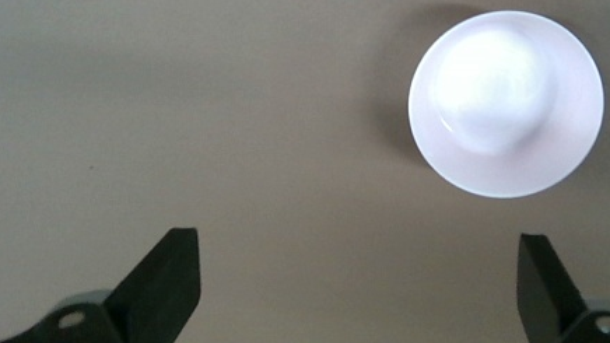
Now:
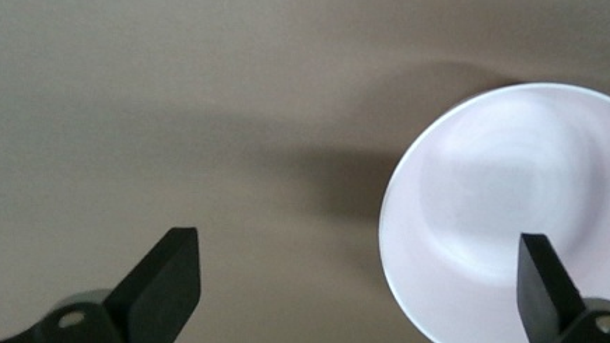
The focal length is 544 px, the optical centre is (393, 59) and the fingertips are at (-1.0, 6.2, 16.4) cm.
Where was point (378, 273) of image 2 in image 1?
[404, 139]
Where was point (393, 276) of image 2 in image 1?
[418, 134]
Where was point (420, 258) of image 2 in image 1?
[434, 131]
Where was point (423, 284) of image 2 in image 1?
[436, 146]
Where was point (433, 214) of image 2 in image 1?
[442, 105]
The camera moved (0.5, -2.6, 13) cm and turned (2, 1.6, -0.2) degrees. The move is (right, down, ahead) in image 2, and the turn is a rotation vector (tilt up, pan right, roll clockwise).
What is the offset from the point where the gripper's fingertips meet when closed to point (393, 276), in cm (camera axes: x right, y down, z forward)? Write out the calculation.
Match in image 1: (418, 134)
Lens distortion: small
Without the rotation = (418, 134) rotated by (-2, -1.6, 0.2) degrees = (403, 153)
Shift in y = 153 - 276 = -123 px
Pixels from centre = 153 - 59 = 94 px
Depth = (focal length * move down - pixels from centre * move ahead) / shift = (544 * (-2.6) - 94 * 13) / (-123) = (-1414.4 - 1222) / (-123) = -2636.4 / (-123) = 21.4 cm
Right of the camera = (x - centre x) * depth / focal length = (393 - 393) * 21.4 / 544 = 0.0 cm
Down from the camera = (y - centre y) * depth / focal length = (276 - 59) * 21.4 / 544 = 8.5 cm
Offset = (right, down, depth) - fingertips = (0.0, 8.5, 21.4) - (-1.0, 6.2, 16.4) = (1.0, 2.3, 5.0) cm
Between the fingers? no
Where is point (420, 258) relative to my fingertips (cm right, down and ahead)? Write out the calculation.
Match in image 1: (434, 131)
Lens distortion: small
Without the rotation = (434, 131) rotated by (-2, -1.6, 0.2) degrees = (419, 150)
Shift in y = 150 - 258 = -108 px
Pixels from centre = 150 - 59 = 91 px
Depth = (focal length * move down - pixels from centre * move ahead) / shift = (544 * (-2.6) - 91 * 13) / (-108) = (-1414.4 - 1183) / (-108) = -2597.4 / (-108) = 24.1 cm
Right of the camera = (x - centre x) * depth / focal length = (420 - 393) * 24.1 / 544 = 1.2 cm
Down from the camera = (y - centre y) * depth / focal length = (258 - 59) * 24.1 / 544 = 8.8 cm
Offset = (right, down, depth) - fingertips = (1.2, 8.8, 24.1) - (-1.0, 6.2, 16.4) = (2.2, 2.6, 7.7) cm
Between the fingers? no
